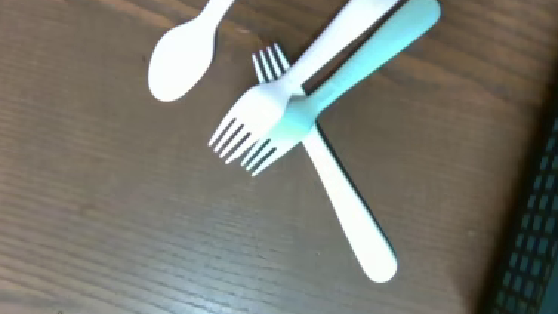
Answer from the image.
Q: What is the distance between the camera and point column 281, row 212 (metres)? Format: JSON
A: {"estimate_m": 0.302}
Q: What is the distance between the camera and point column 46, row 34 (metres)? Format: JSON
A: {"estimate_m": 0.306}
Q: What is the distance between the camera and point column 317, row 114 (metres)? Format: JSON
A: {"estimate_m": 0.299}
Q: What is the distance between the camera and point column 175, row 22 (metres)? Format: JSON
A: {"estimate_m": 0.306}
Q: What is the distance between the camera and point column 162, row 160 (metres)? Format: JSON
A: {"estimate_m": 0.303}
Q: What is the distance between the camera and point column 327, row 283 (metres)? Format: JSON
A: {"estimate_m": 0.300}
